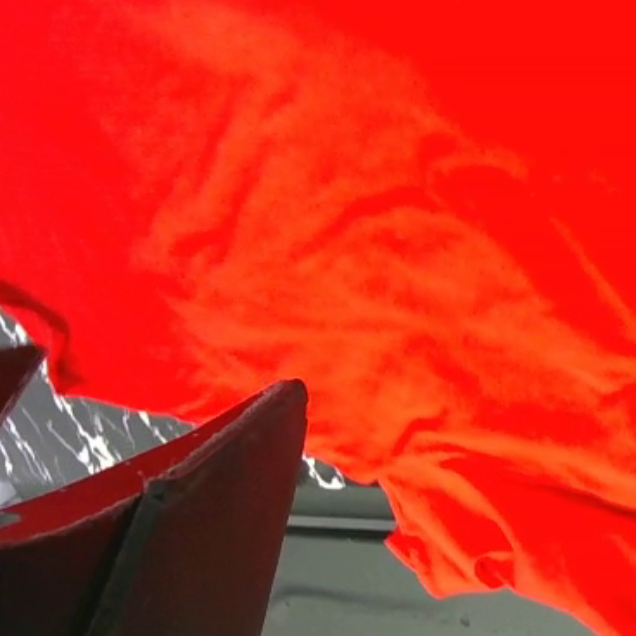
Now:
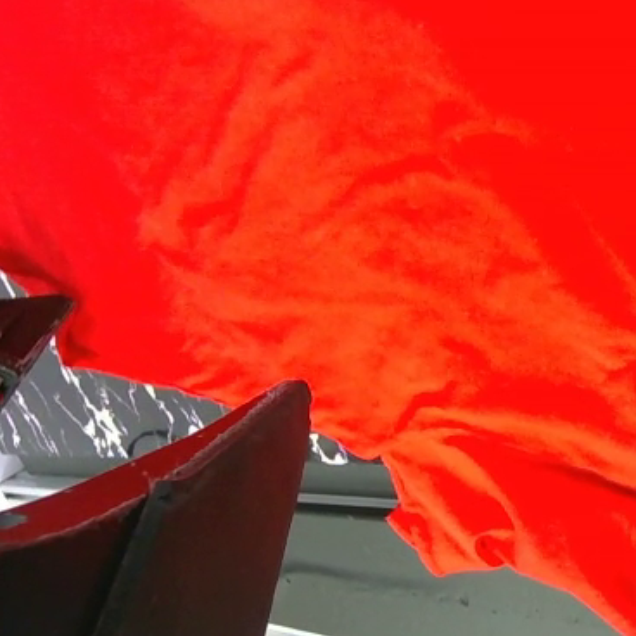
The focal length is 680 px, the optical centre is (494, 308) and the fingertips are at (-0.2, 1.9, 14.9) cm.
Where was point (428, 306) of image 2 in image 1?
[421, 334]
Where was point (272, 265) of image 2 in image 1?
[264, 293]
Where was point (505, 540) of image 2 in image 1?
[504, 561]
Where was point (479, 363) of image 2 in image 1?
[471, 390]
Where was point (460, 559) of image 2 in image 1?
[460, 580]
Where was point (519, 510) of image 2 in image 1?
[517, 532]
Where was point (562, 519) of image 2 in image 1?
[560, 540]
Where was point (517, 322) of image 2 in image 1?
[509, 349]
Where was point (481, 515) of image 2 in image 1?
[479, 538]
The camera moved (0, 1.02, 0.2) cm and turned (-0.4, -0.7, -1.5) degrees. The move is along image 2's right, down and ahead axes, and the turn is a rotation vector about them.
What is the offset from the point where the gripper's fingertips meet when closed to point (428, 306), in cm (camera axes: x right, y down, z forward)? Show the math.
Same point in image 1: (421, 334)
Lens distortion: small
Corrected for the turn = (421, 334) rotated by (0.4, 0.7, 1.5) degrees = (429, 327)
Parallax in y = 327 - 306 = 21 px
Pixels from centre = 327 - 308 = 19 px
Depth = (focal length × move down - pixels from centre × move ahead) / parallax = (680 × 1.02 - 19 × 0.2) / 21 = (693.6 - 3.8) / 21 = 689.8 / 21 = 32.8 cm
Right of the camera = (x - centre x) × depth / focal length = (428 - 494) × 32.8 / 680 = -3.2 cm
Down from the camera = (y - centre y) × depth / focal length = (306 - 308) × 32.8 / 680 = -0.1 cm
From the fingertips = (right, down, depth) - fingertips = (-3.2, -0.1, 32.8) - (-0.2, 1.9, 14.9) = (-3.0, -2.0, 17.9) cm
Would the fingertips close on that exact spot? no
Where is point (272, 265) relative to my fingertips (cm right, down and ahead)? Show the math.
Same point in image 1: (264, 293)
Lens distortion: small, but the parallax is too slight for a reliable depth
Estimated depth ≈ 37.9 cm
Right of the camera = (x - centre x) × depth / focal length = (272 - 494) × 37.9 / 680 = -12.4 cm
Down from the camera = (y - centre y) × depth / focal length = (265 - 308) × 37.9 / 680 = -2.4 cm
From the fingertips = (right, down, depth) - fingertips = (-12.4, -2.4, 37.9) - (-0.2, 1.9, 14.9) = (-12.2, -4.3, 23.0) cm
Would the fingertips close on that exact spot? no
